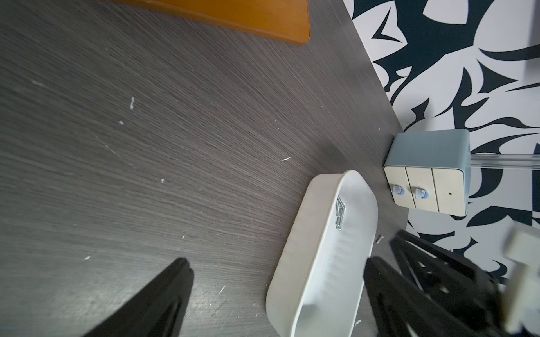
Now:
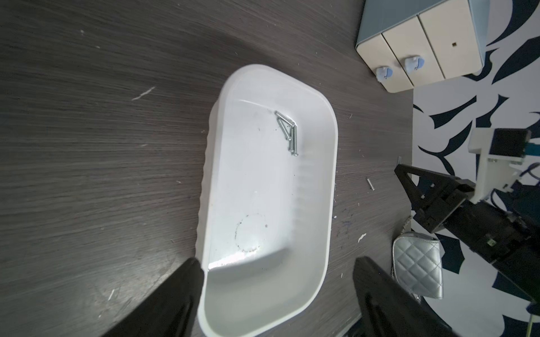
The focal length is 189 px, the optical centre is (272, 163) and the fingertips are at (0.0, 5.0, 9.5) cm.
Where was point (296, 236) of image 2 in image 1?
[324, 297]
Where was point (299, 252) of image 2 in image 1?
[326, 310]
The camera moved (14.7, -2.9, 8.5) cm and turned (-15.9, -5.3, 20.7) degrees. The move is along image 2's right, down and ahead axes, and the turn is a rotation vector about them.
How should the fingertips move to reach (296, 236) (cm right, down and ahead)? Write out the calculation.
Same point in image 1: (324, 297)
Lens distortion: small
Corrected for the turn = (324, 297) rotated by (15.9, 5.3, -20.7) degrees = (367, 208)
Parallax in x = 367 - 296 = 71 px
Pixels from centre = 367 - 272 = 95 px
Depth = (focal length · move right - pixels from centre · move ahead) / parallax = (189 · 14.7 - 95 · 8.5) / 71 = (2778.3 - 807.5) / 71 = 1970.8 / 71 = 27.8 cm
Right of the camera ≈ 3.5 cm
Down from the camera ≈ 10.1 cm
From the fingertips = (right, down, depth) - fingertips = (3.5, 10.1, 27.8) - (0.0, 5.0, 9.5) = (3.5, 5.1, 18.3) cm
Between the fingers? no
